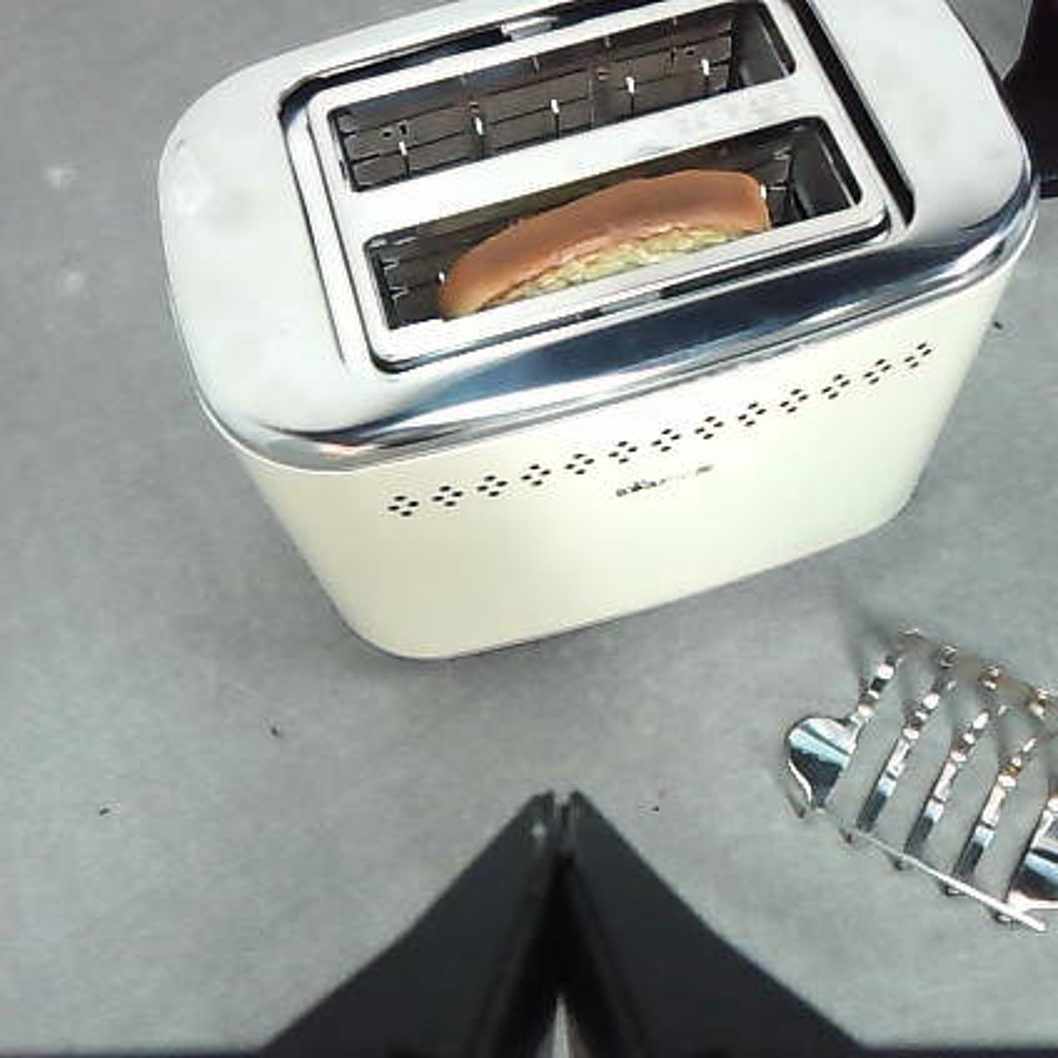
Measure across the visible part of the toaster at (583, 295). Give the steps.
True size ≈ 23.8 cm
Opposite edges: (204, 404), (1032, 167)
Size in the image = √((1032 - 204)² + (404 - 167)²) = 861 px
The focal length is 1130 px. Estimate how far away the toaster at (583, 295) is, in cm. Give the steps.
Distance = focal length · true size / size in the image = 1130 · 23.8 / 861 = 31.2 cm
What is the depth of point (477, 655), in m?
0.470
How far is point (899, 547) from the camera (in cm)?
47.3
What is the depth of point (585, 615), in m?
0.435
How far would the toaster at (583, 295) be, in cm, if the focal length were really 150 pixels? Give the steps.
Distance = focal length · true size / size in the image = 150 · 23.8 / 861 = 4.1 cm
